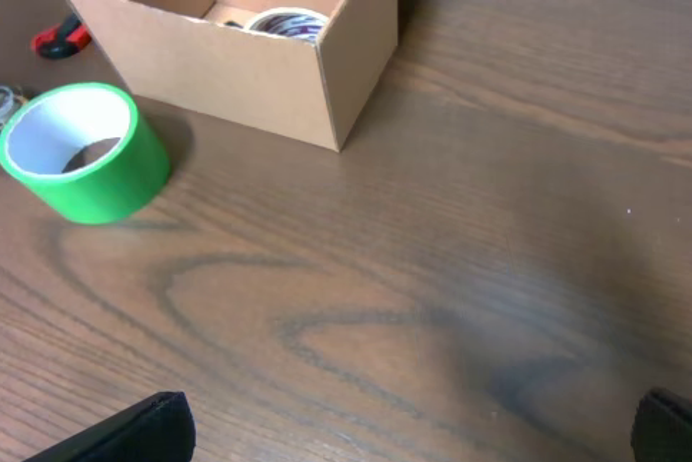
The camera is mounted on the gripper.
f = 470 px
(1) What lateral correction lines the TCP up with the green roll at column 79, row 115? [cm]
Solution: left by 24.7 centimeters
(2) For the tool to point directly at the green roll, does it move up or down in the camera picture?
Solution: up
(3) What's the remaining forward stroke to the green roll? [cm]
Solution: about 27.8 centimeters
